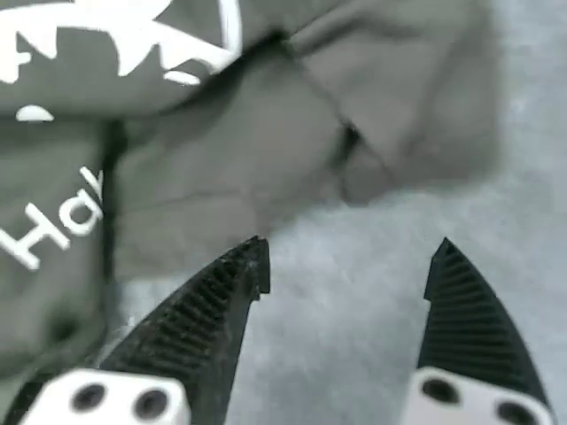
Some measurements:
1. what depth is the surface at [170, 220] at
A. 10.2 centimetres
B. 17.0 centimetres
B.
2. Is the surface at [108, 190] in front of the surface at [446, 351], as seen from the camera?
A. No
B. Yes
A.
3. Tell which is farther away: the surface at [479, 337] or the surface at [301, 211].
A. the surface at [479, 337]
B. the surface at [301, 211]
B.
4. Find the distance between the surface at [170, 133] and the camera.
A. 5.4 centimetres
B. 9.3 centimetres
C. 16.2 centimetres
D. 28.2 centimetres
C.
